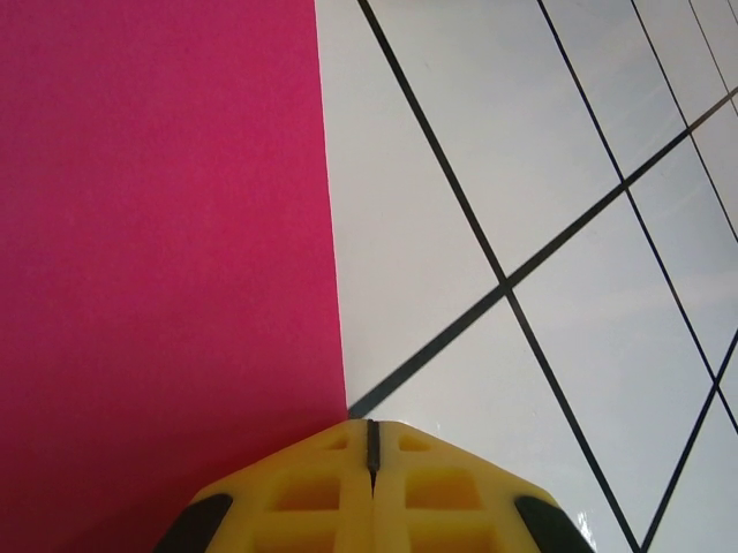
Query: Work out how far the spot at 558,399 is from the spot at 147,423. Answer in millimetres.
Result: 117 mm
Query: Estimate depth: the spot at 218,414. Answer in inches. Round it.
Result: Its depth is about 3 in.
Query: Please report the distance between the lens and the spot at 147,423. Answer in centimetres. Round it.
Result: 8 cm or so.
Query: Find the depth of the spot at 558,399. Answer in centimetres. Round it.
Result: I'd say 14 cm.
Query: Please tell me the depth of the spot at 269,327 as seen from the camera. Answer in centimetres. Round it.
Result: Roughly 9 cm.
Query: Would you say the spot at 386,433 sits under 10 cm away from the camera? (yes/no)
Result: yes
